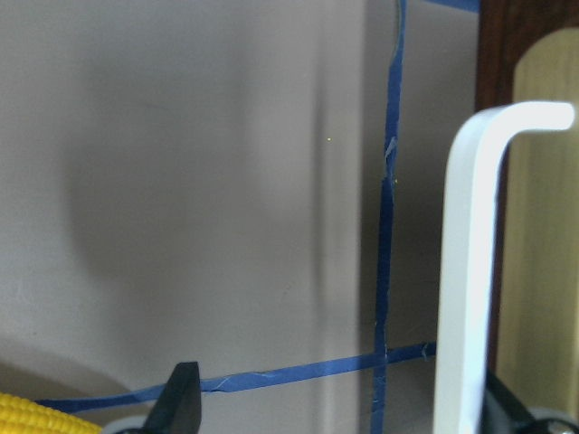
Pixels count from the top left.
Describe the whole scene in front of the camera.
A plain grey surface fills most of the view, crossed by thin blue lines that meet near the lower middle. On the right, a curved white bar stands in front of a dark brown edge and a tan panel. Dark gripper parts show along the bottom, and a bumpy yellow object sits in the lower left corner.
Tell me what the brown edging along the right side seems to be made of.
Wood, by the look of it.
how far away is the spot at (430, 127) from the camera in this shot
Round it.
about 12 in
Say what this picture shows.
It shows a close view of a grey surface marked with blue lines, with a curved white handle-like bar on the right and a textured yellow object in the lower left corner.
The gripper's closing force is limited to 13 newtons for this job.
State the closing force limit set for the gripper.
The closing force limit is 13 newtons.
